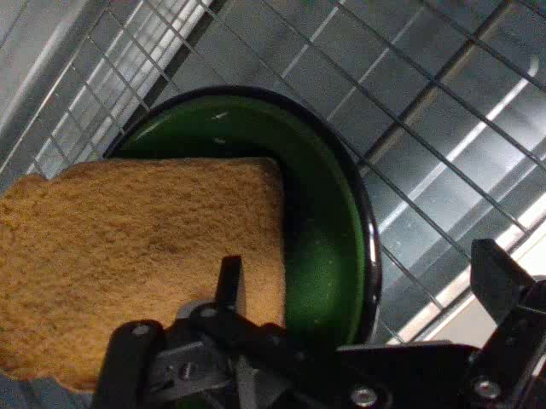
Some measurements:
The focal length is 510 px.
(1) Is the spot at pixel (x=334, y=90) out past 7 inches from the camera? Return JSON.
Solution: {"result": true}
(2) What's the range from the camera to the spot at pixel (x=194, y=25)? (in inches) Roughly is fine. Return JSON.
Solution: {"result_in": 14}
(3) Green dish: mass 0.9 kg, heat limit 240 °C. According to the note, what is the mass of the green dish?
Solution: 0.9 kg
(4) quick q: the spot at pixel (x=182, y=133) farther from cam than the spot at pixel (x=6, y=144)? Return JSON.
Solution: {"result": false}
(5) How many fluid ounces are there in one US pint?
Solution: One US pint contains 16 US fluid ounces.
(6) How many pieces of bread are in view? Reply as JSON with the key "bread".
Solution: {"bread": 1}
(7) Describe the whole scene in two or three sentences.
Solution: A brown slice of bread lies across a green dish with a dark rim, which sits on a metal wire grid above a shiny grey surface. Black mechanical gripper parts with visible screws reach in from the bottom of the picture.
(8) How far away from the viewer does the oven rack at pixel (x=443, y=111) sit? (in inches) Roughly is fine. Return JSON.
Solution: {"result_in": 10}
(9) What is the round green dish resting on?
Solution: A metal wire rack
